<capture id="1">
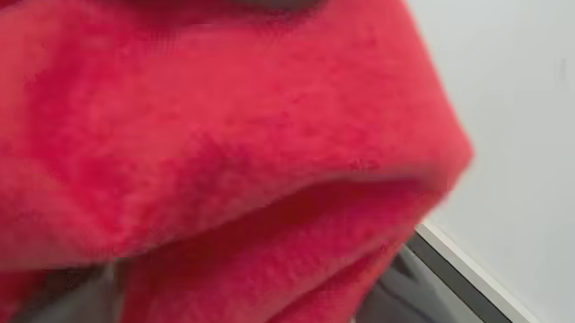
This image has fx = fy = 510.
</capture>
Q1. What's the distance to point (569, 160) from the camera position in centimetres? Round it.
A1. About 63 centimetres.

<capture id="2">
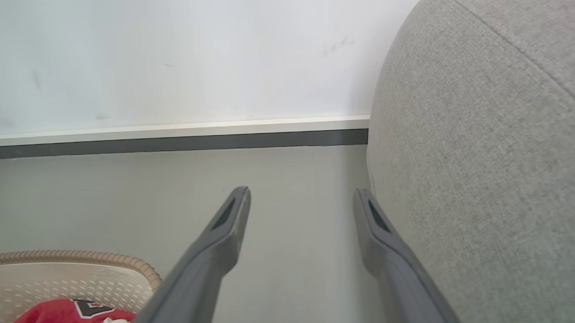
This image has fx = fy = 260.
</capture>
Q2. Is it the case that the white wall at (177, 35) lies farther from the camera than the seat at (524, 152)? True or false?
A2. True.

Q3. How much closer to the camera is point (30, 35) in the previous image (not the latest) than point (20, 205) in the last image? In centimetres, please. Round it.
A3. 47 centimetres.

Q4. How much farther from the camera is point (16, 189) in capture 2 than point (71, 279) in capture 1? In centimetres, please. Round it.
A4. 49 centimetres.

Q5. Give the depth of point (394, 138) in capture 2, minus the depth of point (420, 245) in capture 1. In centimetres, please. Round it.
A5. -62 centimetres.

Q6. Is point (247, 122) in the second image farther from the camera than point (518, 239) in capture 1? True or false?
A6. False.

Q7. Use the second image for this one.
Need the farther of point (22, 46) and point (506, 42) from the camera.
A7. Point (22, 46).

